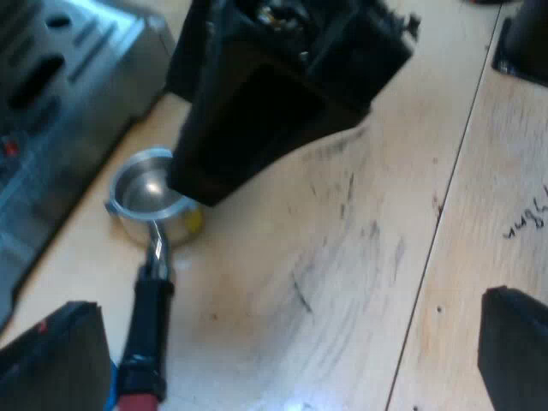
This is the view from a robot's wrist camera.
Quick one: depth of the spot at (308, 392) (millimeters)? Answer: 324 millimeters.
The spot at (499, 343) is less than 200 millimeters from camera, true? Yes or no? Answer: Yes.
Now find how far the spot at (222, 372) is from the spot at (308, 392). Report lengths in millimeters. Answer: 55 millimeters.
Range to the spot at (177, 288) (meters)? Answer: 0.353 meters.
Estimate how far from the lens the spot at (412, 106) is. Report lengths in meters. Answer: 0.455 meters.
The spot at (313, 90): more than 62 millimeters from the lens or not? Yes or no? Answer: Yes.
